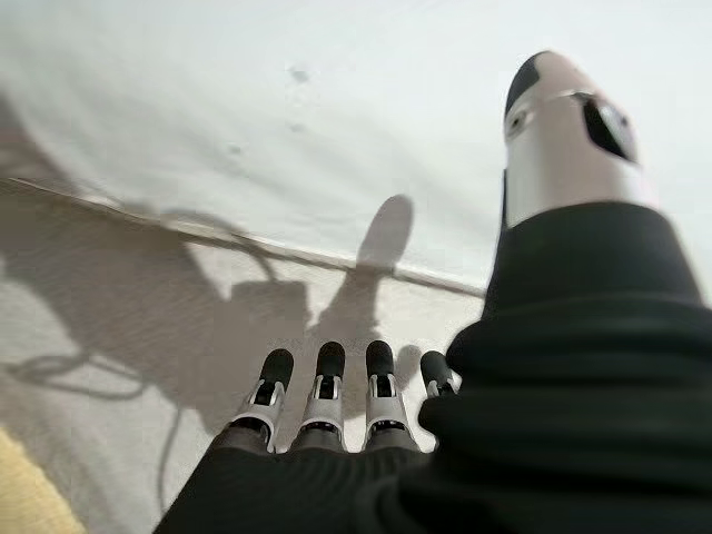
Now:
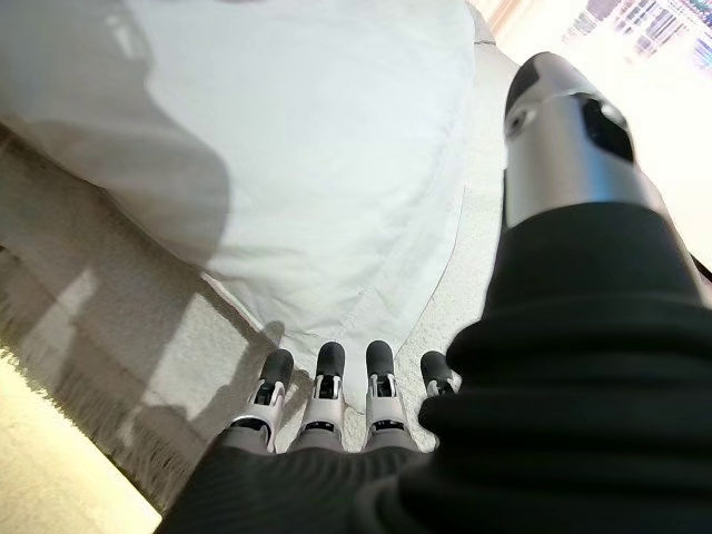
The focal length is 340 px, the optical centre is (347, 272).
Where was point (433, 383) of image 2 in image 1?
on the gripper
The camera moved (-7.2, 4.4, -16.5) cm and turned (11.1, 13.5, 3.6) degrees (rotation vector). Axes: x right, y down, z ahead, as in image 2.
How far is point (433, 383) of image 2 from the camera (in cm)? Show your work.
Same point in image 1: it moves with the camera, so can't triangulate
Depth by eye ≈ 11.4 cm
